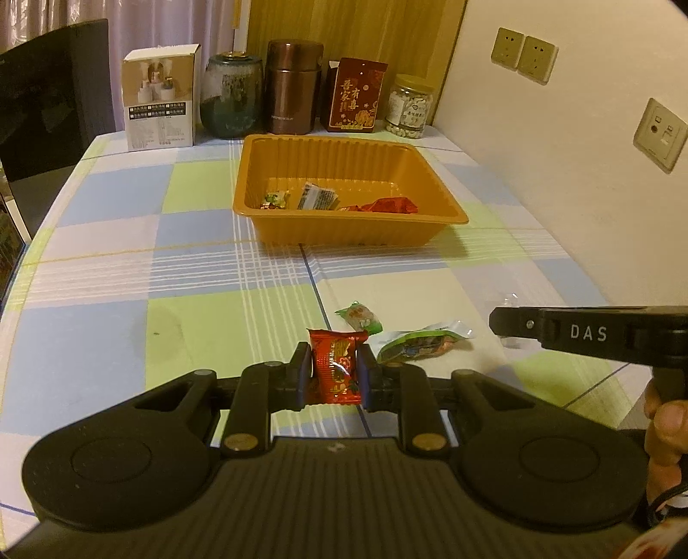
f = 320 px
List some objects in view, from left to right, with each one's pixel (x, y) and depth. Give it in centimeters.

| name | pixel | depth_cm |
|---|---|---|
| white cardboard box | [161, 85] | 42.2 |
| glass jar | [230, 107] | 51.8 |
| brown metal thermos | [293, 72] | 51.7 |
| green snack packet | [357, 315] | 30.6 |
| orange plastic basket | [360, 172] | 50.3 |
| glass jar | [410, 100] | 63.4 |
| green snack packet | [434, 340] | 28.3 |
| clear plastic wrapper | [509, 299] | 37.2 |

